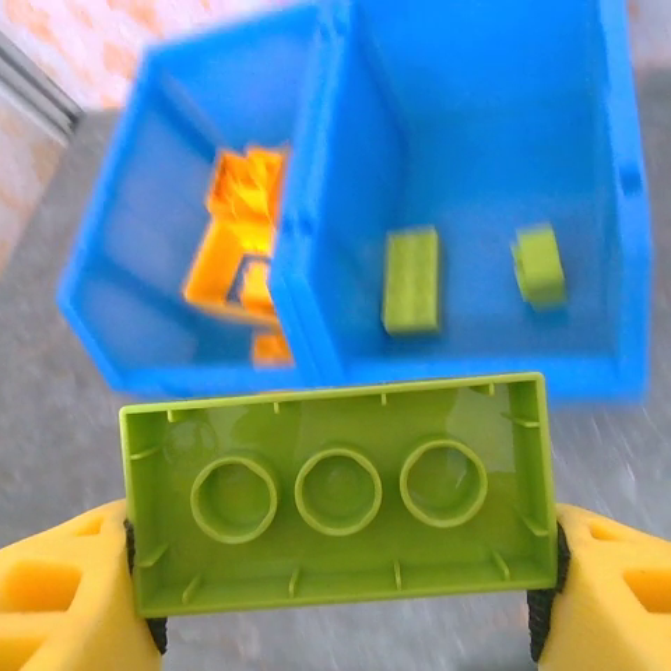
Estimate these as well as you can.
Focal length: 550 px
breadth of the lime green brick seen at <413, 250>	3.3 cm.
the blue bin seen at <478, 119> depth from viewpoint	38.7 cm.
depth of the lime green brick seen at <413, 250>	34.1 cm.
